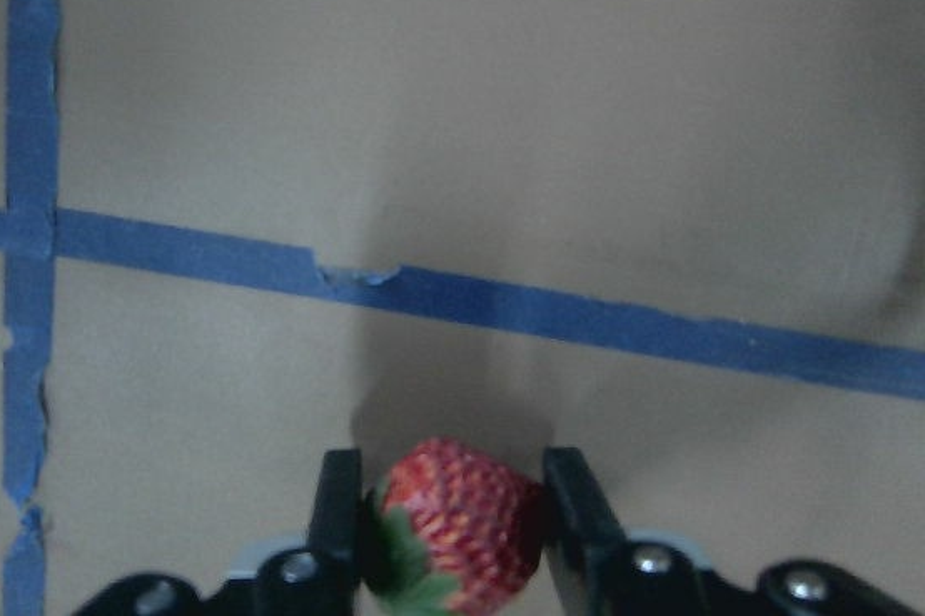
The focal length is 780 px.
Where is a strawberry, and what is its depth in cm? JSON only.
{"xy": [454, 541], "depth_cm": 12.9}
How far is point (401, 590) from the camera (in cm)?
13.0
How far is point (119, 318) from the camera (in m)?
0.15
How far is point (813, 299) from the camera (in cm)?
14.1
